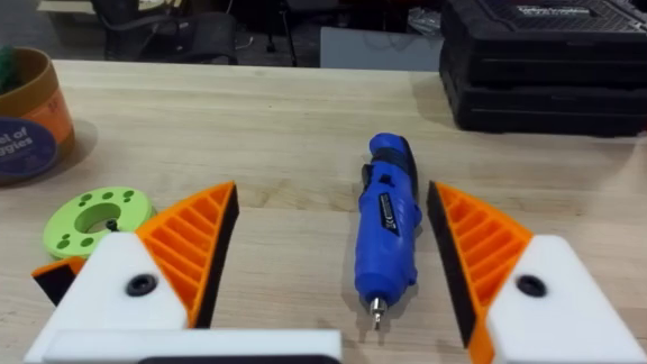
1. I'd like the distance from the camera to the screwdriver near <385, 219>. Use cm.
33.7 centimeters
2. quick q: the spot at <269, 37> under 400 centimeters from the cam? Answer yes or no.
yes
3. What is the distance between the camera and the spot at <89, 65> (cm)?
65.2 centimeters
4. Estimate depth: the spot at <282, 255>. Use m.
0.366 meters
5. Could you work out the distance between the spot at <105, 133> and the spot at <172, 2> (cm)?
240.5 centimeters
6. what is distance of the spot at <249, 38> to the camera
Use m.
2.876 meters
